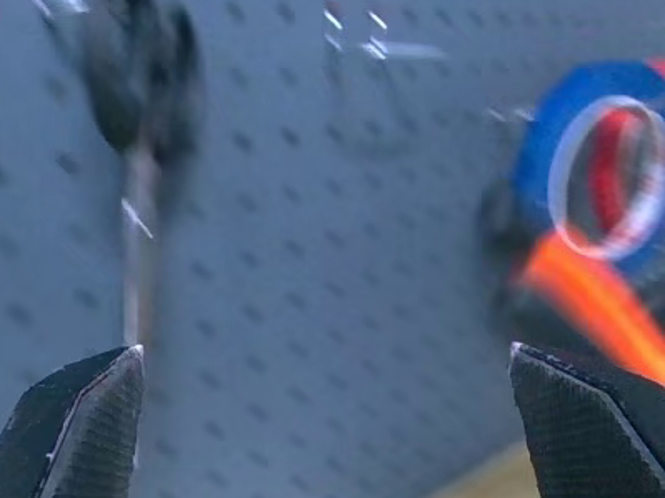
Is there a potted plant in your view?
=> No, I don't see a potted plant.
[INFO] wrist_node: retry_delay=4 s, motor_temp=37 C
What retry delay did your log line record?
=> 4 s
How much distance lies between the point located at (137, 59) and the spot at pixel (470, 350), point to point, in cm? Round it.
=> 27 centimeters
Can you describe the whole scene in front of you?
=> I'm facing a grey pegboard with rows of holes, and the view is blurred by motion. A tool with a dark top and a thin metal shaft hangs on the left, while a blue ring-shaped roll, something red and a bright orange item are on the right. My two dark gripper fingers reach in from the bottom corners.
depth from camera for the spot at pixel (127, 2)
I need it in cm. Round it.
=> 23 centimeters
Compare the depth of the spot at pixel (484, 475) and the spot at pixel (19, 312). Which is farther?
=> the spot at pixel (484, 475)
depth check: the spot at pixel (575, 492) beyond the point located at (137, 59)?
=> no
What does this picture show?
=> It shows a blurry view of a grey pegboard with a long thin tool and some brightly coloured items, seen between my two gripper fingers.
